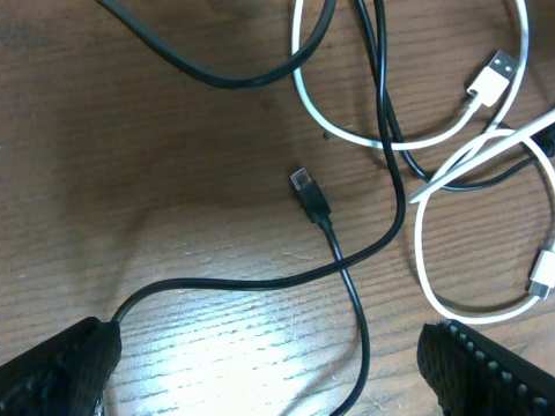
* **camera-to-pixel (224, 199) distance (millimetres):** 156
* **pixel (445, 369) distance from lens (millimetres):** 92
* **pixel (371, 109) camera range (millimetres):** 170
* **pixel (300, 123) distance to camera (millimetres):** 163
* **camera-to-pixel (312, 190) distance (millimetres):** 159
